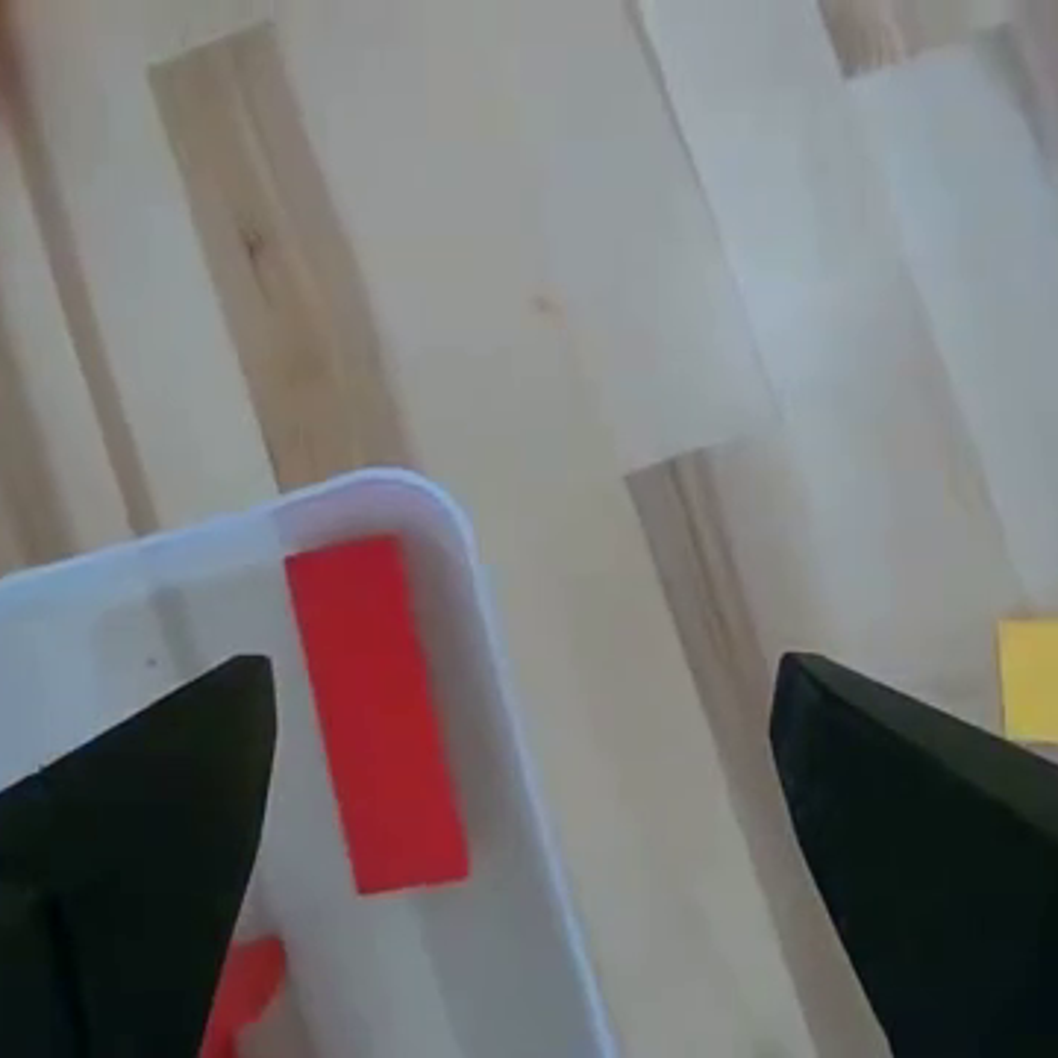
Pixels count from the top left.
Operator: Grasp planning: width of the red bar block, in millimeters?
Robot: Best guess: 30 millimeters.
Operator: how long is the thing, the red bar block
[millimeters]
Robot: I'd put the red bar block at 93 millimeters.
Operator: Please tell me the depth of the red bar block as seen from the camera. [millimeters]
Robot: Close to 253 millimeters.
